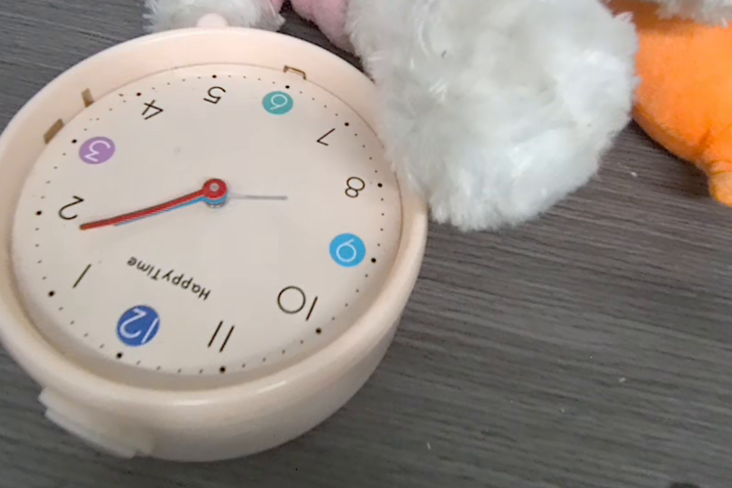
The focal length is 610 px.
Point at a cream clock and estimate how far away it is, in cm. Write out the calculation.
Position in the image: (203, 239)
Edge pixels: (113, 47), (285, 441)
Span in the image = sqrt((285 - 113)^2 + (441 - 47)^2) = 430 px
Physical span: about 12.2 cm
Distance from the camera = focal length * physical span / span in the image = 610 * 12.2 / 430 = 17.3 cm
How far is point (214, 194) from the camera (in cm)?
16.8
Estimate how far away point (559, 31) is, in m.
0.141
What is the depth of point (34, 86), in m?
0.230
